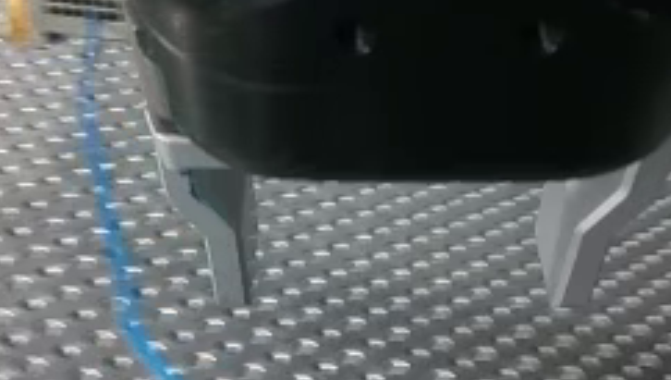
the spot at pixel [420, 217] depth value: 44.8 centimetres
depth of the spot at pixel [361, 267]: 40.8 centimetres
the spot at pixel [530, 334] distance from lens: 39.7 centimetres
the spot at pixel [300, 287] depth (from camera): 38.3 centimetres
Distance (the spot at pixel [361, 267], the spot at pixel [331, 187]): 6.0 centimetres
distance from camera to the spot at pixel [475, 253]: 43.3 centimetres
